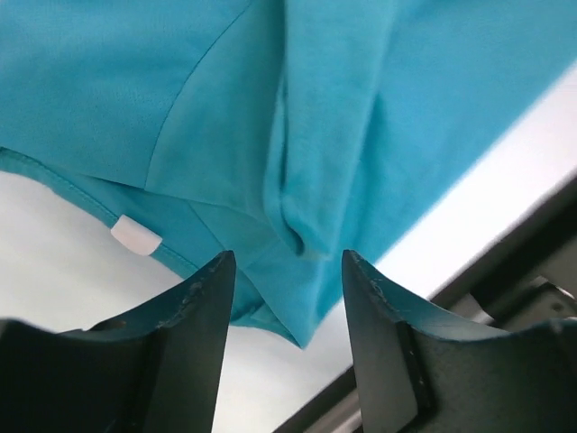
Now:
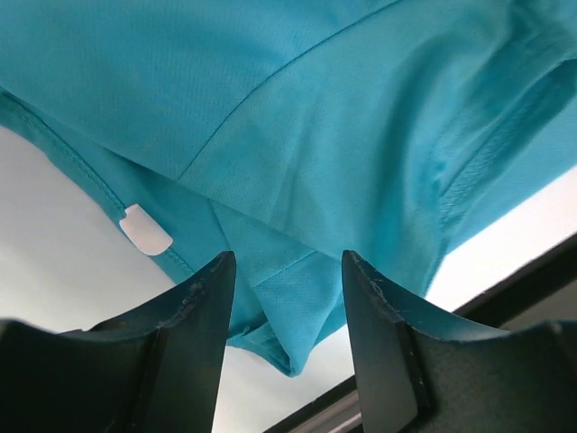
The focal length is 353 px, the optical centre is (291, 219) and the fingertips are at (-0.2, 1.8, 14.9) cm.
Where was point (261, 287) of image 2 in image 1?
[251, 268]
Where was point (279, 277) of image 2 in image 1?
[264, 257]
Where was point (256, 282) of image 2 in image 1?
[245, 265]
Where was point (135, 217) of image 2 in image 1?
[124, 226]
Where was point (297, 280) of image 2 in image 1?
[281, 258]
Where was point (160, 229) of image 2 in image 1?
[149, 231]
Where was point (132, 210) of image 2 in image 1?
[121, 220]
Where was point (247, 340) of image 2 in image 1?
[255, 319]
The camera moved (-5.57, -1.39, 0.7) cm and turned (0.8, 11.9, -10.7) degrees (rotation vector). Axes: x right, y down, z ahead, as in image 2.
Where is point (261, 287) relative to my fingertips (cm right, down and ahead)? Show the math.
In image 1: (251, 268)
Lens distortion: small
Without the rotation = (251, 268) rotated by (-0.8, -11.9, 10.7) degrees = (165, 260)
Parallax in x = 165 - 261 = -96 px
Pixels from centre = 165 - 291 = -126 px
Depth = (focal length * move right - pixels from centre * move ahead) / parallax = (353 * (-5.57) - (-126) * 0.7) / (-96) = (-1966.21 - (-88.2)) / (-96) = -1878.01 / (-96) = 19.6 cm
Right of the camera = (x - centre x) * depth / focal length = (261 - 291) * 19.6 / 353 = -1.7 cm
Down from the camera = (y - centre y) * depth / focal length = (287 - 219) * 19.6 / 353 = 3.8 cm
From the fingertips = (right, down, depth) - fingertips = (-1.7, 3.8, 19.6) - (-0.2, 1.8, 14.9) = (-1.5, 2.0, 4.7) cm
Between the fingers? no
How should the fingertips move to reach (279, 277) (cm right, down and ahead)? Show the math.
In image 1: (264, 257)
Lens distortion: small
Without the rotation = (264, 257) rotated by (-0.8, -11.9, 10.7) degrees = (181, 251)
Parallax in x = 181 - 279 = -98 px
Pixels from centre = 181 - 291 = -110 px
Depth = (focal length * move right - pixels from centre * move ahead) / parallax = (353 * (-5.57) - (-110) * 0.7) / (-98) = (-1966.21 - (-77)) / (-98) = -1889.21 / (-98) = 19.3 cm
Right of the camera = (x - centre x) * depth / focal length = (279 - 291) * 19.3 / 353 = -0.7 cm
Down from the camera = (y - centre y) * depth / focal length = (277 - 219) * 19.3 / 353 = 3.2 cm
From the fingertips = (right, down, depth) - fingertips = (-0.7, 3.2, 19.3) - (-0.2, 1.8, 14.9) = (-0.5, 1.4, 4.4) cm
Between the fingers? no
